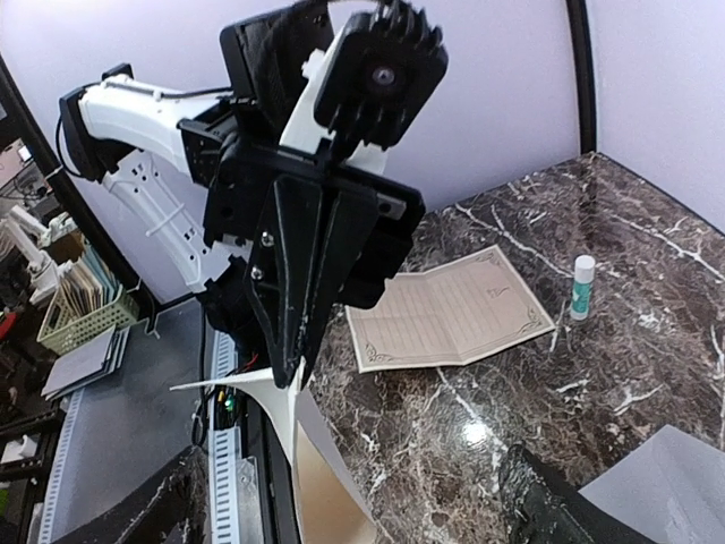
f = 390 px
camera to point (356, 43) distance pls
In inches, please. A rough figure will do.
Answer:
4
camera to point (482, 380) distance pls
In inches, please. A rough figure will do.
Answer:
17
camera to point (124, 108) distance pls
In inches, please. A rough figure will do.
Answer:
12
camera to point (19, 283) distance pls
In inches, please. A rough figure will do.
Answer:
94
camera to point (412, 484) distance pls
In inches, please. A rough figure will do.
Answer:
14
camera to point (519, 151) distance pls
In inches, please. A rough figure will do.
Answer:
28
